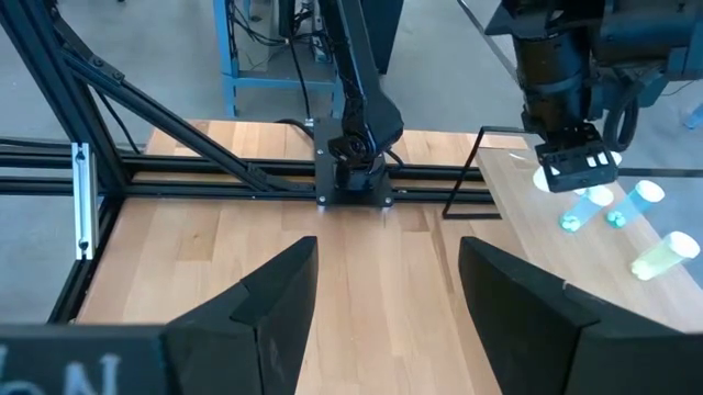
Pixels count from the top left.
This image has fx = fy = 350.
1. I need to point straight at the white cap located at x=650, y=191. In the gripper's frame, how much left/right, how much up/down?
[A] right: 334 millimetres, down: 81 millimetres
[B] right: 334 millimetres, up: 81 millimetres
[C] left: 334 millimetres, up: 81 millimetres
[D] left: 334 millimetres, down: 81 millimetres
[A] right: 334 millimetres, down: 81 millimetres
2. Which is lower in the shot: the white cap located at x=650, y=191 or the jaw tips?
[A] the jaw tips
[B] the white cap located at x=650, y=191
[A] the jaw tips
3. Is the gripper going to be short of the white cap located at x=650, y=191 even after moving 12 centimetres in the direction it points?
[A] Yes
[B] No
[A] Yes
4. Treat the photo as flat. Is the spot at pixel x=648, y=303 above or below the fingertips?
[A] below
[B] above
[A] below
